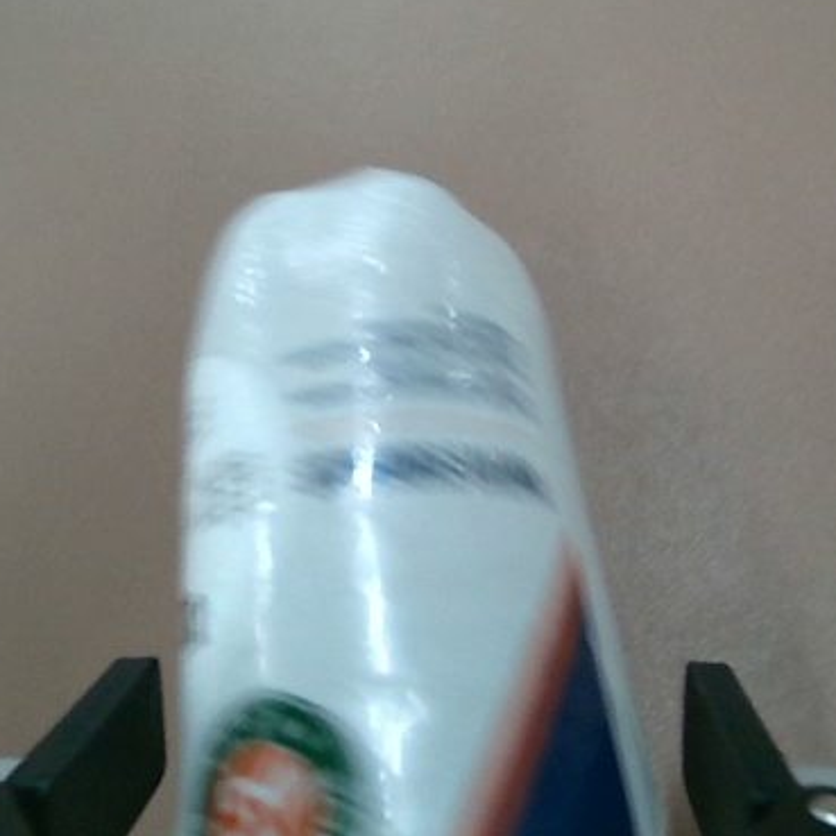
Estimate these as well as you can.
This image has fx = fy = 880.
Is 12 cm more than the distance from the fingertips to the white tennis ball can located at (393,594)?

yes

